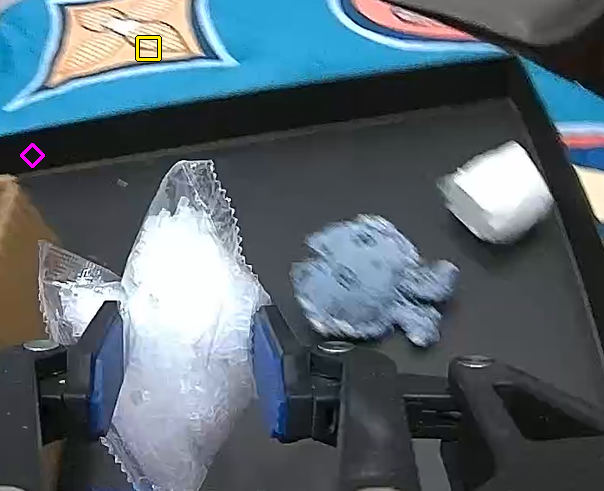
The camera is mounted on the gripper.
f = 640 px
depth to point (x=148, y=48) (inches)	19.5
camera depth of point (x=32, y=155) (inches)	15.5
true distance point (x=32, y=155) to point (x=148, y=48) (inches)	6.0
